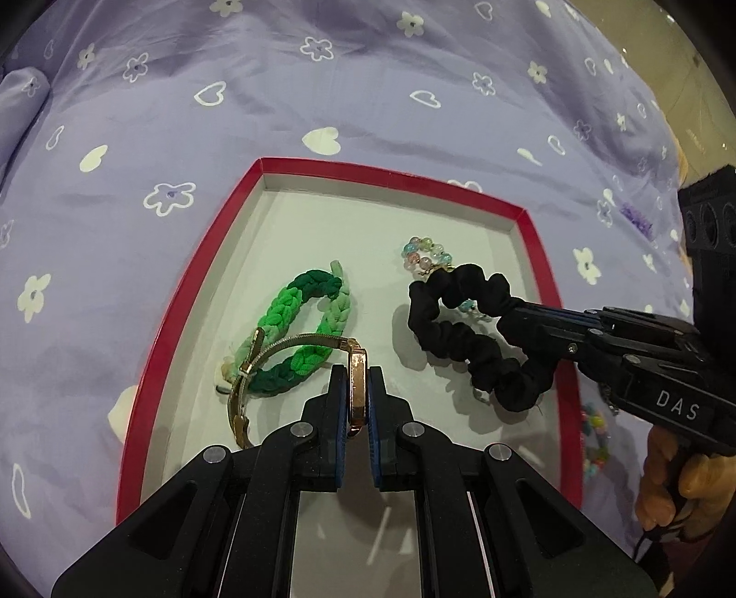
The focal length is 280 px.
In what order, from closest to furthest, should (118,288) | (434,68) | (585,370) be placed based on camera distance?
(585,370), (118,288), (434,68)

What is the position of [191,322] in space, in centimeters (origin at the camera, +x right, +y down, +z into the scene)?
(-8.4, 1.1, 12.8)

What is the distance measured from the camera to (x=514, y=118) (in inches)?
11.67

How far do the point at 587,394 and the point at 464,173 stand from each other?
21.6 cm

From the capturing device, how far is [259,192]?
0.188 m

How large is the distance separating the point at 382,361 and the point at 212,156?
206 mm

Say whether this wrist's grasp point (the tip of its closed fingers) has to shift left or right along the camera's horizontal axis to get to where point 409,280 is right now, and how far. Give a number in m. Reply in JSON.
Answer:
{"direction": "right", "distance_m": 0.033}

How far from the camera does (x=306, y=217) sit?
0.611ft

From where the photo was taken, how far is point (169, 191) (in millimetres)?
167

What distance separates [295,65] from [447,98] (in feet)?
0.608

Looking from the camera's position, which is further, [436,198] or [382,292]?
[436,198]

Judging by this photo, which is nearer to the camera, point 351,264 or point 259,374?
point 259,374

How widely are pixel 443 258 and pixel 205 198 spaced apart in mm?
170

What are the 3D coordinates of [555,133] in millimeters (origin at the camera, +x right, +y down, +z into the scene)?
(335, -282, 322)

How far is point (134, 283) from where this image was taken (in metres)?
0.134

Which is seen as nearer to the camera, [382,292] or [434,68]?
[382,292]

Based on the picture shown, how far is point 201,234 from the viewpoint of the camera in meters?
0.159

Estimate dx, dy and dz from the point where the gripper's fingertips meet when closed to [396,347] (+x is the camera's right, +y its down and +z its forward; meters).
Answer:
(0.022, -0.011, 0.017)

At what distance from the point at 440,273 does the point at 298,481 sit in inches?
4.45

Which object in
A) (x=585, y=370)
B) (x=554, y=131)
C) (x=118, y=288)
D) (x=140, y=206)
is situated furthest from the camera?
(x=554, y=131)

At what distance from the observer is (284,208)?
189 millimetres

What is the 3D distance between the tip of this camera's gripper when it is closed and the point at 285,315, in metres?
0.044

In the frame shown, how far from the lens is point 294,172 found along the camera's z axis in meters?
0.190

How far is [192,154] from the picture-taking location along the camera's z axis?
0.187 metres

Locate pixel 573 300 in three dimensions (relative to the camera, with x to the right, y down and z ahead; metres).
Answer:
(0.183, -0.002, 0.186)

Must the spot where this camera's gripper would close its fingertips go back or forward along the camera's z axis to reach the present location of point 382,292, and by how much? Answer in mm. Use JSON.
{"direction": "forward", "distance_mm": 33}

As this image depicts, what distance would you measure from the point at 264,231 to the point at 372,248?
0.072 meters
